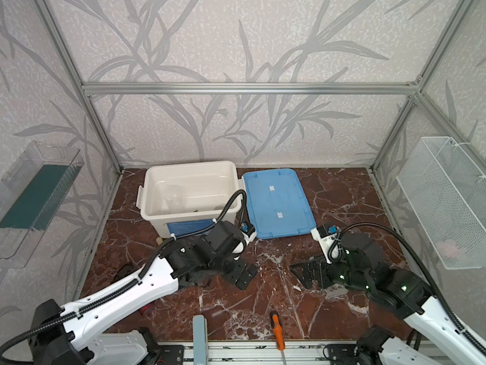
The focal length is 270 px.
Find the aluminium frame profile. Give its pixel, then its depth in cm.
(91, 88), 95.7 cm
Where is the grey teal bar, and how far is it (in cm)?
(200, 323), 76.1 cm
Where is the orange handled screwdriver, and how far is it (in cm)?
(276, 321), 79.3 cm
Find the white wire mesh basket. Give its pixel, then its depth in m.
(474, 227), 0.624 m
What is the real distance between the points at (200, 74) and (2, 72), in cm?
54.6
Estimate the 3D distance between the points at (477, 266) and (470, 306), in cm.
14.9
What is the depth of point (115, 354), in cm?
54.8
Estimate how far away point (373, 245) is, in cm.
53.7
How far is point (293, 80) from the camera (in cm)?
97.2
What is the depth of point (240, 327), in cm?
81.1
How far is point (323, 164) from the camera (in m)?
1.283
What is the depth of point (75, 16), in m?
0.803
